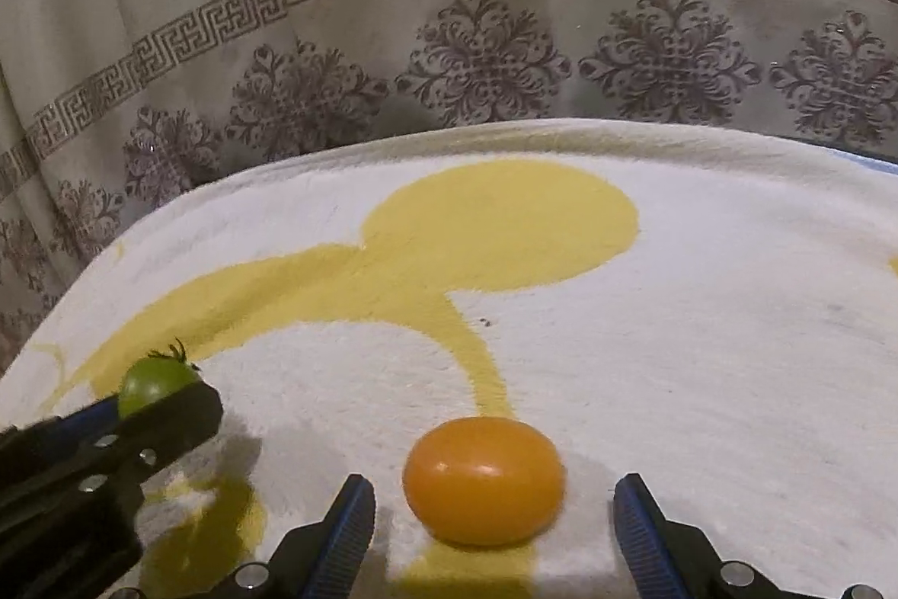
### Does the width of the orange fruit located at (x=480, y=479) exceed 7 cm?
No.

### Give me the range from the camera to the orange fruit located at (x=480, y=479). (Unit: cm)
Somewhere near 11.3 cm.

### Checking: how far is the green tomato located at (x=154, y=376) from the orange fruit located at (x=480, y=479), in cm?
They're about 11.0 cm apart.

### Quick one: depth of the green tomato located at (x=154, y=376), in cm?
The green tomato located at (x=154, y=376) sits about 12.4 cm away.

